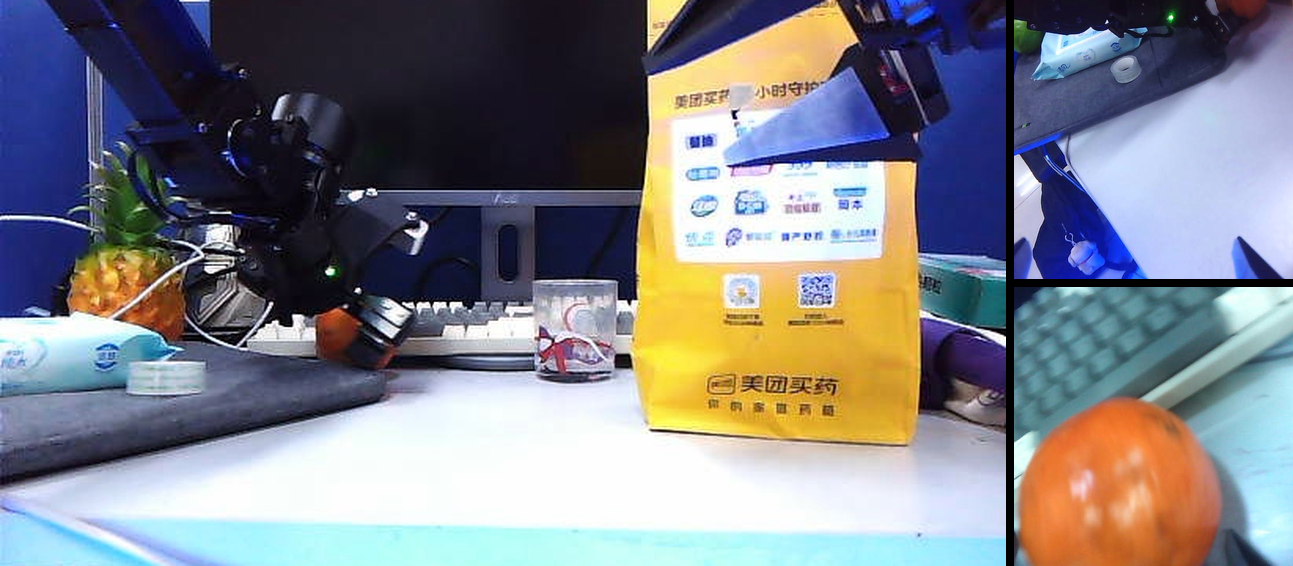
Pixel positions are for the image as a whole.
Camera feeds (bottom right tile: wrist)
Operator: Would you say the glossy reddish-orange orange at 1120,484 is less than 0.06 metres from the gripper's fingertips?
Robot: Yep.
